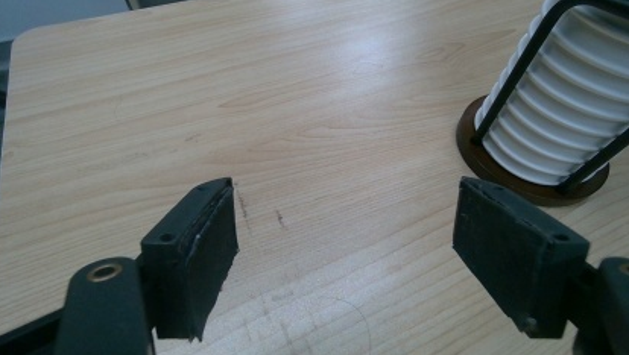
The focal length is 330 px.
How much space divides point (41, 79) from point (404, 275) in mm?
334

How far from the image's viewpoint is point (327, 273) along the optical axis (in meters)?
0.195

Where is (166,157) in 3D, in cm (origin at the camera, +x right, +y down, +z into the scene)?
(-10.8, -1.5, 23.8)

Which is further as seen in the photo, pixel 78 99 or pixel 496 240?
pixel 78 99

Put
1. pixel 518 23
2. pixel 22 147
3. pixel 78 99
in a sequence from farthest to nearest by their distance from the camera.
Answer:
pixel 518 23 → pixel 78 99 → pixel 22 147

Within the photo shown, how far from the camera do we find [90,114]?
258mm

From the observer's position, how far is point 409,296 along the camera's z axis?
189mm

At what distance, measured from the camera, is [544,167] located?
0.215m

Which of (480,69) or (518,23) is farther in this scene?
(518,23)

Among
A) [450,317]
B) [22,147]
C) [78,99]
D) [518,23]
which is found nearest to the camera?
[450,317]

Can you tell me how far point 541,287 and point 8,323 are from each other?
23.9 centimetres

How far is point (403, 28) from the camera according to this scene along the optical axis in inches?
13.72

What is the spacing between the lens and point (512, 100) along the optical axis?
20.7 centimetres

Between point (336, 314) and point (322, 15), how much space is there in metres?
0.306

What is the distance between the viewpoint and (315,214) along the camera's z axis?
21.7cm

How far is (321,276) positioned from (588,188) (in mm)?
193

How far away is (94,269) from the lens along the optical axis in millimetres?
63

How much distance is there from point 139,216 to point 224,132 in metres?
0.086

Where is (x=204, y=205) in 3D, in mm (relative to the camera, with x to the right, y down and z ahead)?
(-27, 7, 81)

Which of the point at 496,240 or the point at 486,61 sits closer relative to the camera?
the point at 496,240

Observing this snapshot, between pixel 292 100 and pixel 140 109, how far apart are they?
4.87 inches

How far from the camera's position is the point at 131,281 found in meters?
0.060

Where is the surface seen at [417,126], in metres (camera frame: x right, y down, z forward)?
(0.083, -0.041, 0.266)
